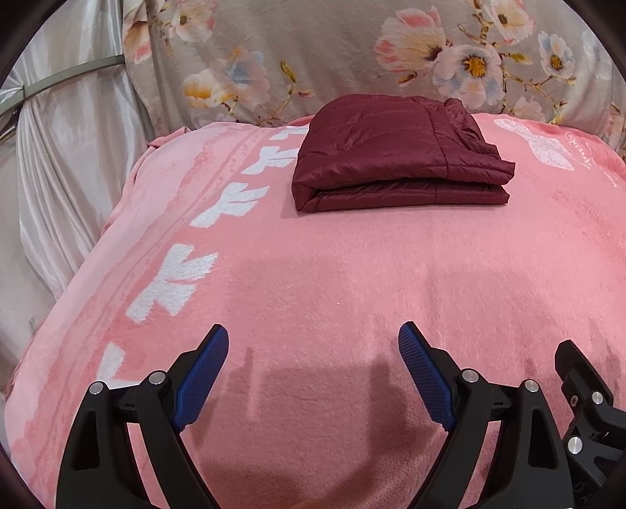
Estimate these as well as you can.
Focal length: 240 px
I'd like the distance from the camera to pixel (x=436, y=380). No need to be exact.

3 inches

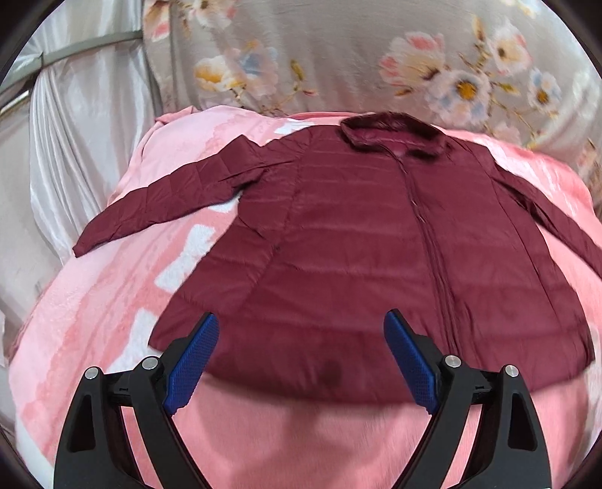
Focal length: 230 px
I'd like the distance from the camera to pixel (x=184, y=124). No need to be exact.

20 inches

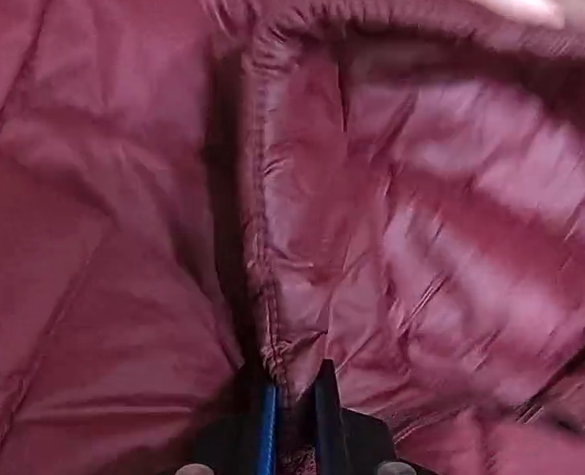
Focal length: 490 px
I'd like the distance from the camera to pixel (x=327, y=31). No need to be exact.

5 inches

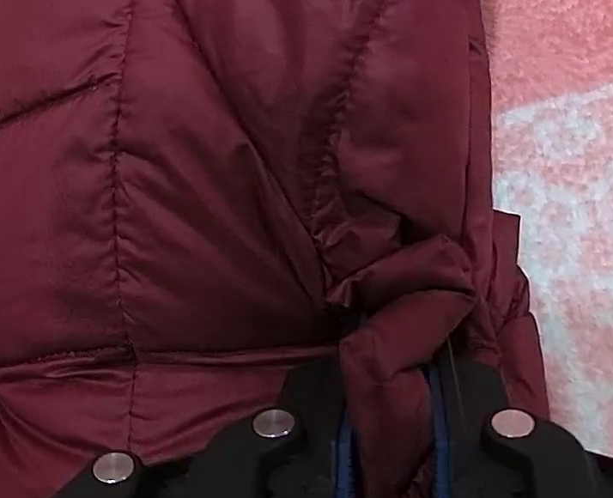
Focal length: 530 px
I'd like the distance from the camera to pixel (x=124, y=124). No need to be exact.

4 inches

